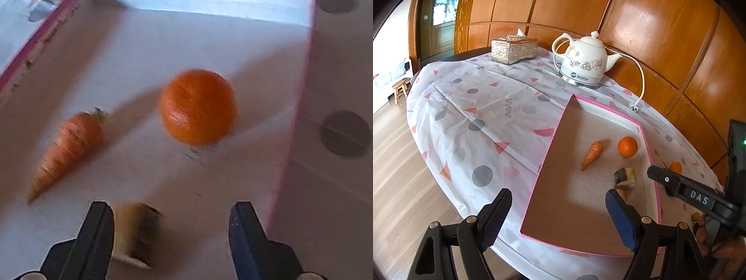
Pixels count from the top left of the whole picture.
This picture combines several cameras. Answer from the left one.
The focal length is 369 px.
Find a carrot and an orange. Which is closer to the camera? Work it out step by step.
Carrot: at (67, 153), depth ≈ 19.9 cm
Orange: at (197, 106), depth ≈ 17.7 cm
Compare the depths: 17.7 < 19.9
Answer: orange
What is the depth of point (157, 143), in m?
0.21
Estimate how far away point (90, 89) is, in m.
0.24
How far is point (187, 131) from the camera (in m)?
0.18
